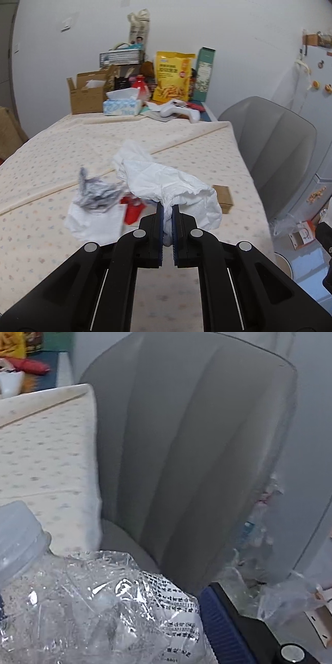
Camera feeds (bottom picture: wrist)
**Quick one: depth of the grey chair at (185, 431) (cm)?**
62.2

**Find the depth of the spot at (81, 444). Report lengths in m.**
0.460

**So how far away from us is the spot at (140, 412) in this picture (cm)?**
67.3

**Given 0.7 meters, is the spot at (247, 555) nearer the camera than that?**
No

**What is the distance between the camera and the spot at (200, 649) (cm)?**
11.6

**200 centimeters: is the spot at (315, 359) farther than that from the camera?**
No

